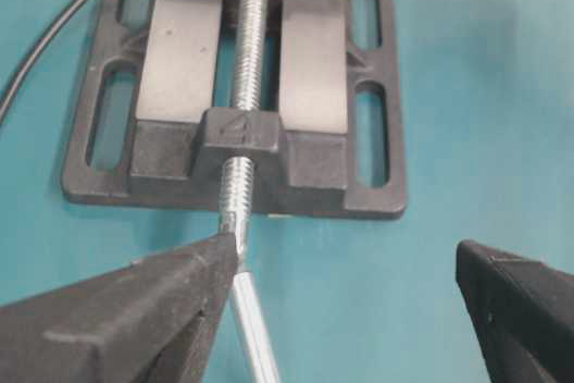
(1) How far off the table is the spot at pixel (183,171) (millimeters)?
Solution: It's 23mm up.
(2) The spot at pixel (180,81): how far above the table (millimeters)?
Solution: Its height is 24mm.
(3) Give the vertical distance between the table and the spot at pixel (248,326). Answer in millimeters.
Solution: It's 30mm up.
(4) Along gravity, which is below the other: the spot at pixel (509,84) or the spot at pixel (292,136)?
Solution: The spot at pixel (509,84) is lower.
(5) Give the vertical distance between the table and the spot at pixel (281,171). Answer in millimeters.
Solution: Its height is 32mm.
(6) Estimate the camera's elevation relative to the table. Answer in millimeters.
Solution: The camera is at 283mm.
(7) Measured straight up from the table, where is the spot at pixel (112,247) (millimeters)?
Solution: It's 0mm up.
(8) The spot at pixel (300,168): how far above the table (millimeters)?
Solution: Its height is 23mm.
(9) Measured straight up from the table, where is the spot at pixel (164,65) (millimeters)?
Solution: It's 24mm up.
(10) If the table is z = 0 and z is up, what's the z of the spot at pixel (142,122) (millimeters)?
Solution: Its height is 25mm.
